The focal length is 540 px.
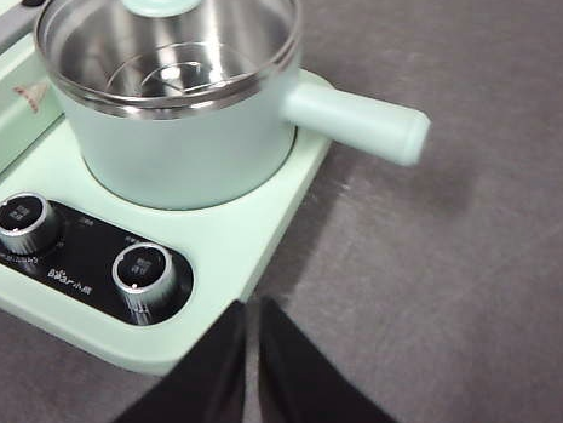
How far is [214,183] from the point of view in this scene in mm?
330

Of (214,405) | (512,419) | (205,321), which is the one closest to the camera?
(214,405)

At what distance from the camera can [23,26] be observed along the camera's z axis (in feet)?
1.143

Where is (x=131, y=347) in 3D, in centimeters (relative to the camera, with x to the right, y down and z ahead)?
(-8.0, 7.2, 28.9)

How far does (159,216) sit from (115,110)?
0.083 meters

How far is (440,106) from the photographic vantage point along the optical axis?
0.486 metres

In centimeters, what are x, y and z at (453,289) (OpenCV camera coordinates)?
(11.4, 5.1, 37.6)

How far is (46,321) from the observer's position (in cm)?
30.0

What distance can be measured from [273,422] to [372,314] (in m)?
0.271

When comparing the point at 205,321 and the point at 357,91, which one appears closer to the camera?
the point at 205,321

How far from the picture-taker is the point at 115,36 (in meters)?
0.354

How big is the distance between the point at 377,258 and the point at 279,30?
0.559 feet

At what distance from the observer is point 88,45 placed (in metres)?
0.343

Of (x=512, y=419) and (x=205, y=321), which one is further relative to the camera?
(x=512, y=419)

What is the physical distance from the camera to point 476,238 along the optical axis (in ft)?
1.316

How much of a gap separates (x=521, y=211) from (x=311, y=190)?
0.154 metres

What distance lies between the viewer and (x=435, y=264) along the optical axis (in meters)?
0.387
